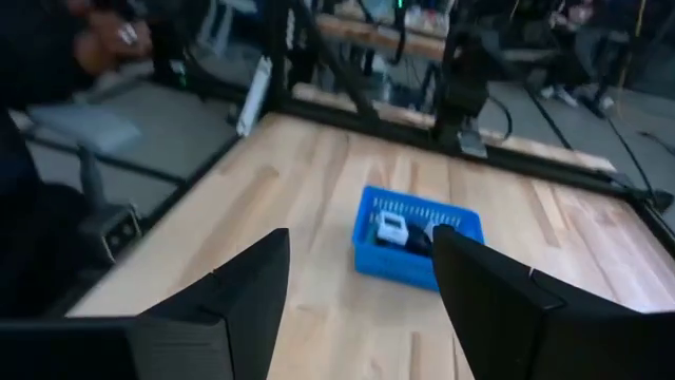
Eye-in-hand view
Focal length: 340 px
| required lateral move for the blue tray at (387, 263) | Right |
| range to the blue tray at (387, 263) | 39 cm |
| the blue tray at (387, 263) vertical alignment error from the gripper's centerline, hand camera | Down by 16 cm |
